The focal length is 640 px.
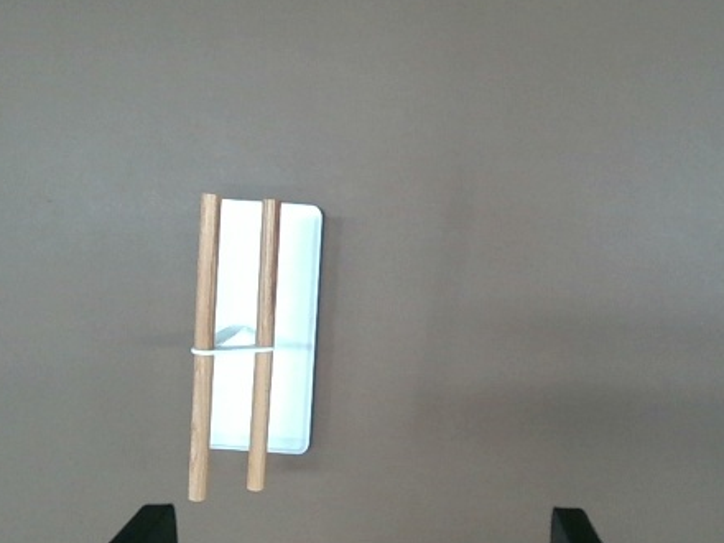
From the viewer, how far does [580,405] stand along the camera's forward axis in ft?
1.99

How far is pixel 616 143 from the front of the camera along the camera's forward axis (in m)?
0.60

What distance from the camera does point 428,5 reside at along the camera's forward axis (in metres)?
0.60

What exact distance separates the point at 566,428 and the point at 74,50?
59.0 centimetres

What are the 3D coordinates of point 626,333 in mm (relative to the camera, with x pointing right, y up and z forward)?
(257, -60, 602)

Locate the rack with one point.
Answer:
(285, 331)

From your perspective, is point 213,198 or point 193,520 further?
point 193,520

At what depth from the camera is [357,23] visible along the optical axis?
605mm

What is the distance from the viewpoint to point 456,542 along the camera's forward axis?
2.026 ft

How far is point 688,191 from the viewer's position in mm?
594

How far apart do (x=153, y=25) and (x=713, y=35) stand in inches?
20.61

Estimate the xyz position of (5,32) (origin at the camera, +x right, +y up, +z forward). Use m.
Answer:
(-0.329, 0.221, 0.622)

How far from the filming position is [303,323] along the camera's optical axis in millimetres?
606

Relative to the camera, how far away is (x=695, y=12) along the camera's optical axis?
1.929 ft

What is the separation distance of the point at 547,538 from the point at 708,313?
0.899 ft

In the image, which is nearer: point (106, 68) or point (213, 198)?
point (213, 198)

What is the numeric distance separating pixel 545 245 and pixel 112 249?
1.356 feet

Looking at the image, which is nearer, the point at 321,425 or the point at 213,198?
the point at 213,198
